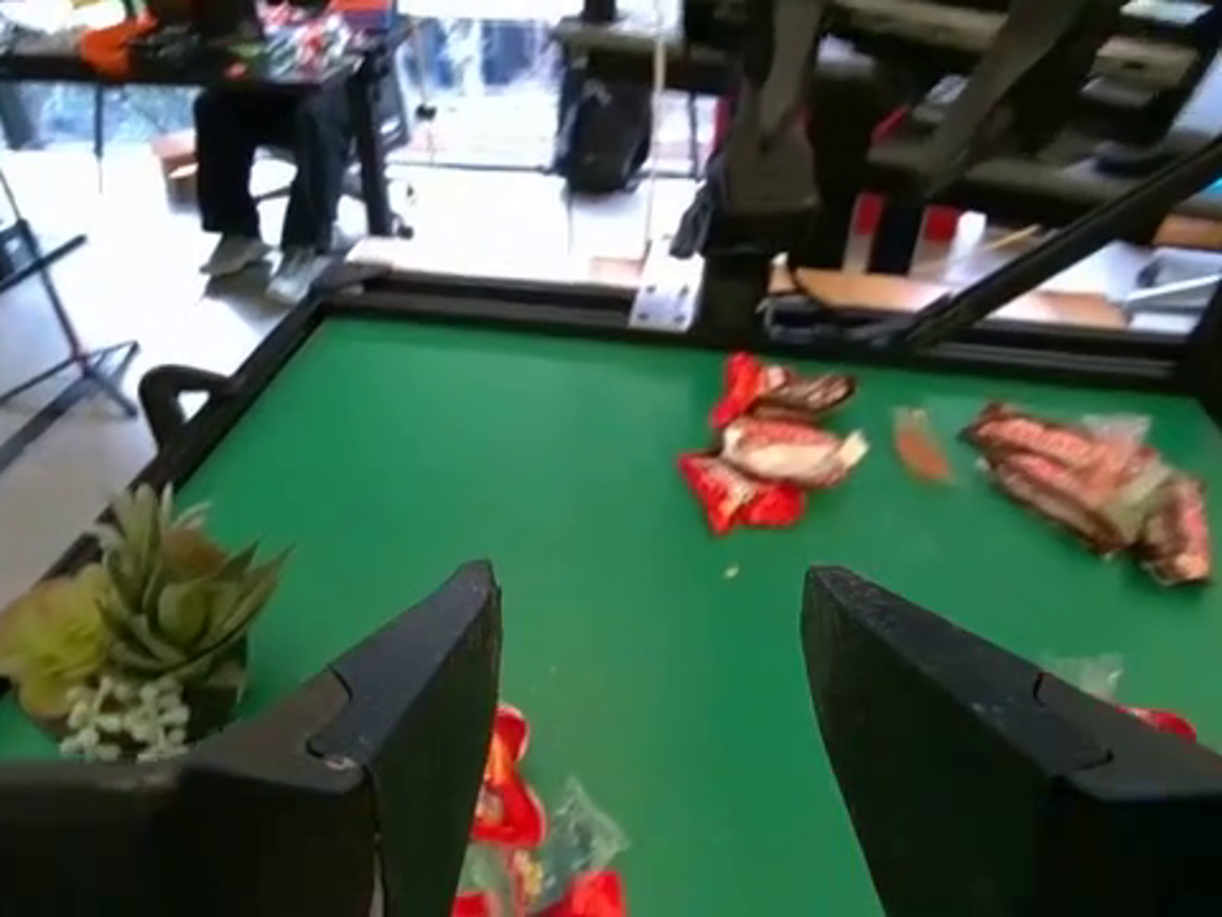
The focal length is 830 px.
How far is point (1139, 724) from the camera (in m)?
0.064
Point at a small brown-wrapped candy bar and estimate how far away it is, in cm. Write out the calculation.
Location: (1174, 538)
Endpoints: (1142, 533), (1208, 525)
Size in the image = √((1208 - 1142)² + (533 - 525)²) = 66 px
Actual size ≈ 4.0 cm
Depth = focal length × actual size / size in the image = 830 × 4.0 / 66 = 50.3 cm
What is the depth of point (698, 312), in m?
0.689
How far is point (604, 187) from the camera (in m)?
3.023
